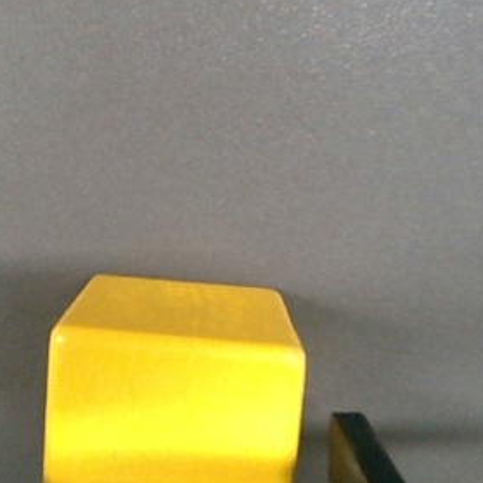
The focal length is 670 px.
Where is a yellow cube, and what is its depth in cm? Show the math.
Location: (177, 378)
Endpoints: (45, 417), (297, 440)
Apparent size = sqrt((297 - 45)**2 + (440 - 417)**2) = 253 px
True size ~ 4.7 cm
Depth = focal length * true size / apparent size = 670 * 4.7 / 253 = 12.4 cm
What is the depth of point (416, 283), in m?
0.174
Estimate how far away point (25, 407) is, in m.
0.181
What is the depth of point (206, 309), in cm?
14.8
